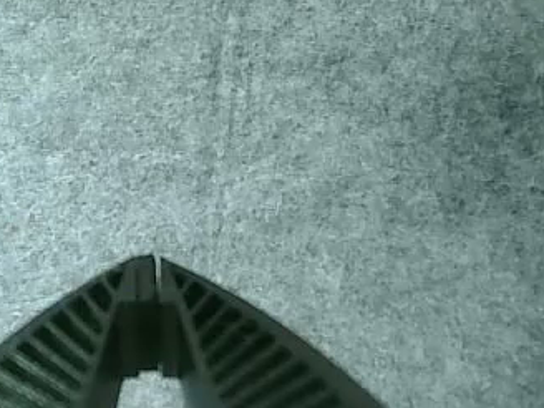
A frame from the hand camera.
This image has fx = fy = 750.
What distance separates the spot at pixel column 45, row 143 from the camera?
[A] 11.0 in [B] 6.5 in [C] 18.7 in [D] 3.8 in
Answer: A
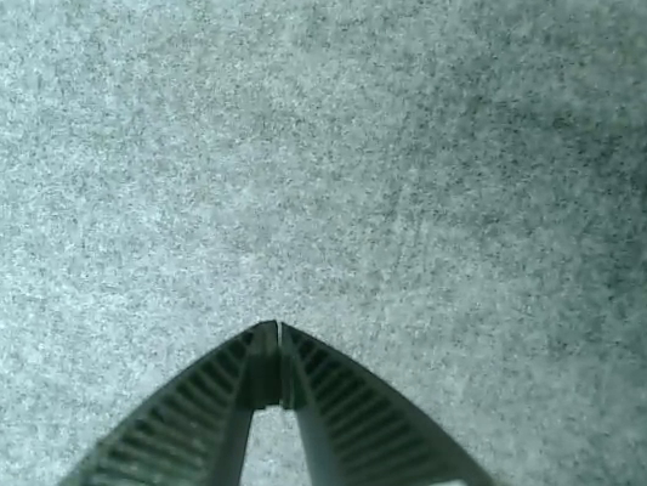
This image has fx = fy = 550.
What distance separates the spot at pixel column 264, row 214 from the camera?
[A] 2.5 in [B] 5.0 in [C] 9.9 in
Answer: C
